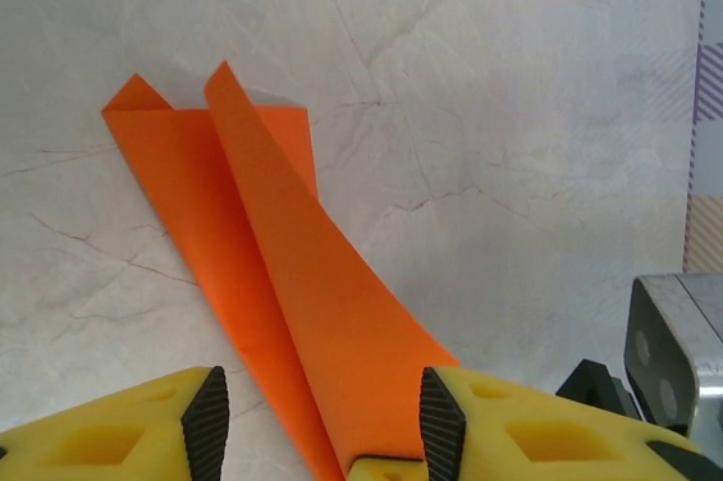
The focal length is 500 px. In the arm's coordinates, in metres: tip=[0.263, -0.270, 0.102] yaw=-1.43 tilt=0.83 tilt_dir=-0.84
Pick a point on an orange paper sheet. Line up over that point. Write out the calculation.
Orange paper sheet: at (335, 354)
Where the gripper would land: (139, 312)
Error right in the picture ≈ 0.046 m
Error up in the picture ≈ -0.015 m
Picture right, in the arm's axes = (cos(yaw), sin(yaw)) = (cos(-1.43), sin(-1.43)) = (0.140, -0.990)
Picture up, in the arm's axes = (-sin(yaw), cos(yaw)) = (0.990, 0.140)
Move = error right × picture right + error up × picture up = 0.046 × (0.140, -0.990) + (-0.015) × (0.990, 0.140) = (-0.008, -0.048) m
New position = tip + move = (0.263, -0.270) + (-0.008, -0.048) = (0.255, -0.318) m
Distance to move = √((-0.008)² + (-0.048)²) = 0.049 m
Already lined up (within 0.02 m)? 0.049 ≥ 0.02, so no
